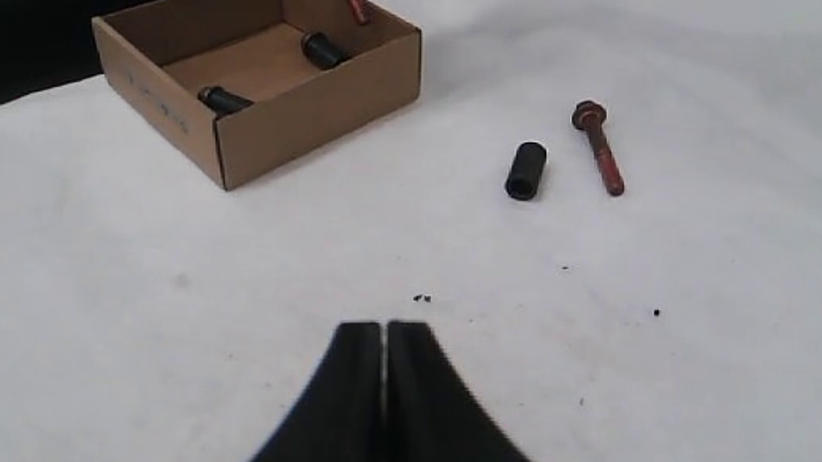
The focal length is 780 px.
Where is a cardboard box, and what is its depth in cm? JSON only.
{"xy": [233, 34], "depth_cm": 56.2}
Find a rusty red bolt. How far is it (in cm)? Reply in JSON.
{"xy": [588, 117], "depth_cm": 46.4}
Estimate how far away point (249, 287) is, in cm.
37.4
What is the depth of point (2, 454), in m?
0.31
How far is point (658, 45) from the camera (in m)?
0.55
